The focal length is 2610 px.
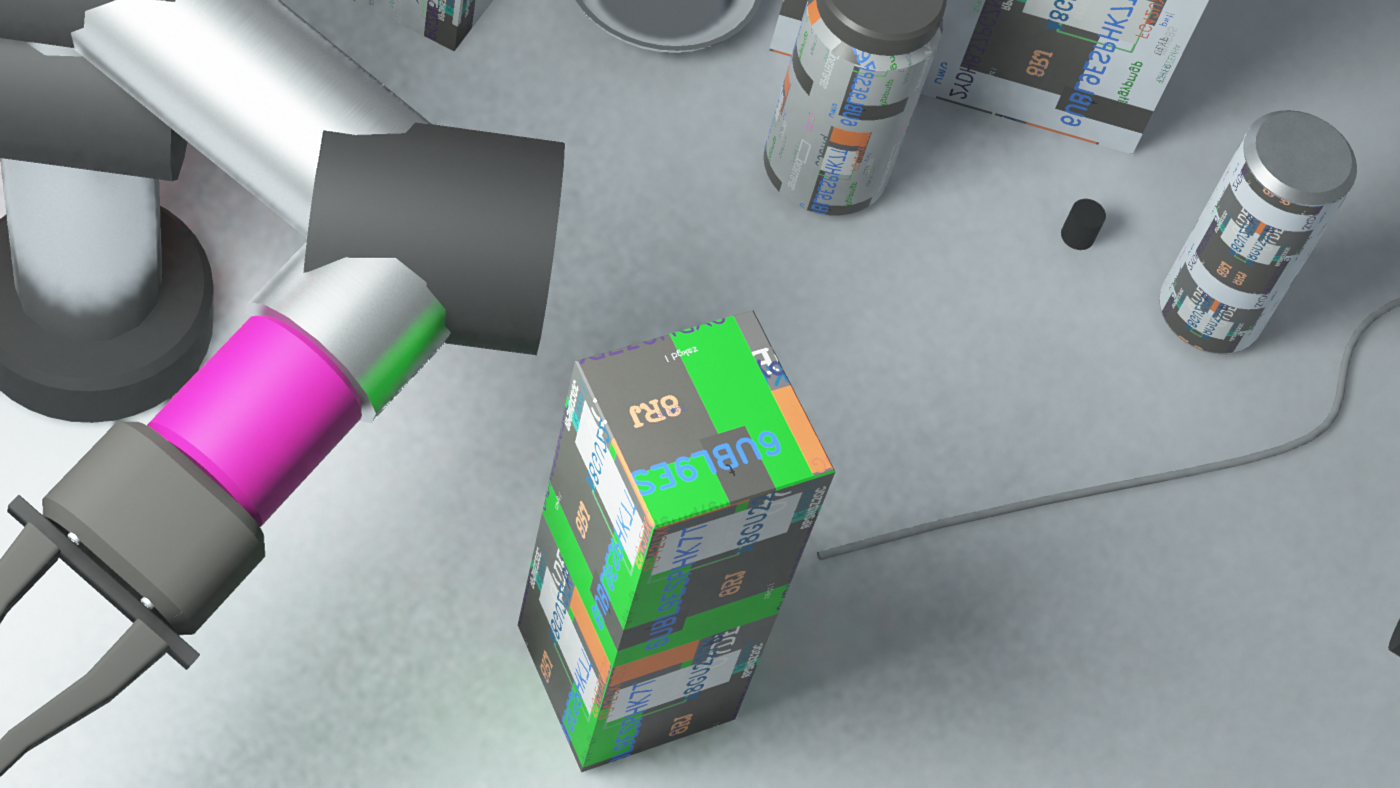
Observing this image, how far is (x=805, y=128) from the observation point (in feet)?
4.044

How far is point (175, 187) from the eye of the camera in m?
1.234

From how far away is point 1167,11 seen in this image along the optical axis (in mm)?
1244

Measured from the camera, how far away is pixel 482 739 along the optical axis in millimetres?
1112

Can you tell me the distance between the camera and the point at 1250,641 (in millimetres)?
1197

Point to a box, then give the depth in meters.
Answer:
(668, 535), 0.937 meters

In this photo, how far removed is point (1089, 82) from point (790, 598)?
1.037 ft

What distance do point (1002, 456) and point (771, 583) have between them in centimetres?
24.4

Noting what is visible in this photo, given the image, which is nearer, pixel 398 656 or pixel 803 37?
pixel 398 656

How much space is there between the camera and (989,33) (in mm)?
1284

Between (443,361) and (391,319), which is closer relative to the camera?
(391,319)

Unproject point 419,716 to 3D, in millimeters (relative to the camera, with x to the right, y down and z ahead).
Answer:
(-119, 137, 1113)

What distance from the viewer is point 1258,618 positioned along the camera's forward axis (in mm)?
1204

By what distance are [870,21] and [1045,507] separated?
240mm

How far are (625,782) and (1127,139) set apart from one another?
44.0cm

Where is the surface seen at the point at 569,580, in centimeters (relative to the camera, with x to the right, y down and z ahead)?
(-5.2, 7.5, 104.5)

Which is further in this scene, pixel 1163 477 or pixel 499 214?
pixel 1163 477

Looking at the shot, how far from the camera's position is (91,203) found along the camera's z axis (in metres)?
1.057
